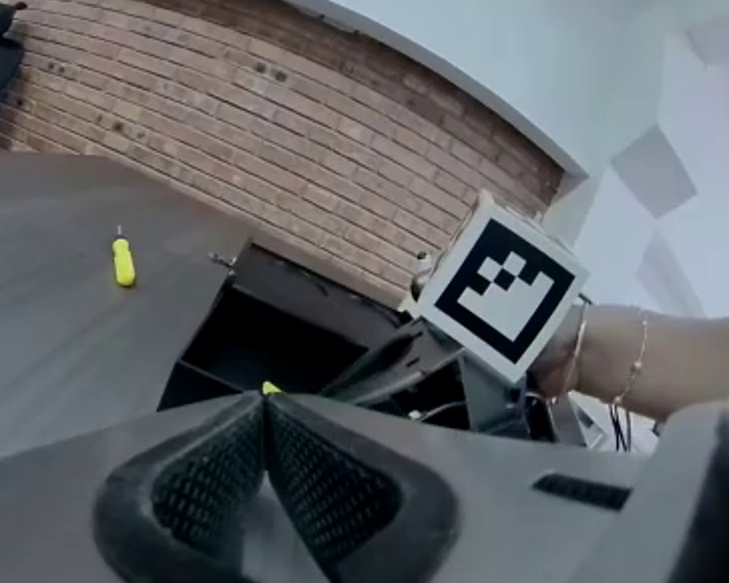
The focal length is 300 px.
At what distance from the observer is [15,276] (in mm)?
148

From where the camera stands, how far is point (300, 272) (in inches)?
14.72

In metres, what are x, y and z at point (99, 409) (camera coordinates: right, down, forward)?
(-0.156, 0.082, 0.137)

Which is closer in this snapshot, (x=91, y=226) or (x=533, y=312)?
(x=533, y=312)

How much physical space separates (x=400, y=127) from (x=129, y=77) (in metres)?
0.920

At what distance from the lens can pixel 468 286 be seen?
0.158 meters

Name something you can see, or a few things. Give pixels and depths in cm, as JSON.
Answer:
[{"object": "yellow-handled screwdriver", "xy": [123, 262], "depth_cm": 25.2}]

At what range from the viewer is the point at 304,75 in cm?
77.8

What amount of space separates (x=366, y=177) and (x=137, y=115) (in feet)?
2.598

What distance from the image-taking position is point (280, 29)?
2.313ft

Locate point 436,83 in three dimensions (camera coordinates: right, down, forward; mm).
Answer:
(273, -649, 880)

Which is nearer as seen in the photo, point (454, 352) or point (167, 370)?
point (454, 352)

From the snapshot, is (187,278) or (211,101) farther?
(211,101)

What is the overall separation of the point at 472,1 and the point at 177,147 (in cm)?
103.5

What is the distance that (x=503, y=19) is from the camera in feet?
2.410

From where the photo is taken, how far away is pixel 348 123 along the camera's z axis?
0.865 meters

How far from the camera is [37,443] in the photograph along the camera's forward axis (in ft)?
0.304

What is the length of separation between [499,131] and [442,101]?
23.1cm
